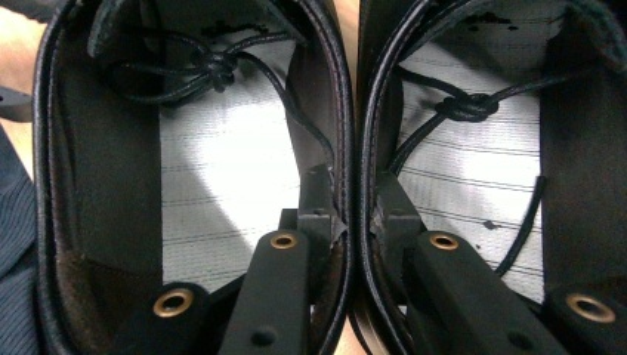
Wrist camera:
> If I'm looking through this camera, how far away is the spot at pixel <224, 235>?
18.8 cm or so.
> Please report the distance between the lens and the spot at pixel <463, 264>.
Estimated at 6.4 cm.
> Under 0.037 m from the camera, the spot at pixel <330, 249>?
nope
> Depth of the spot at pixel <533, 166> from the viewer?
Approximately 17.5 cm.
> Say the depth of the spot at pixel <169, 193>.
Around 19.0 cm.
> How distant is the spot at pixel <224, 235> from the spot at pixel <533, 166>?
Roughly 17.8 cm.
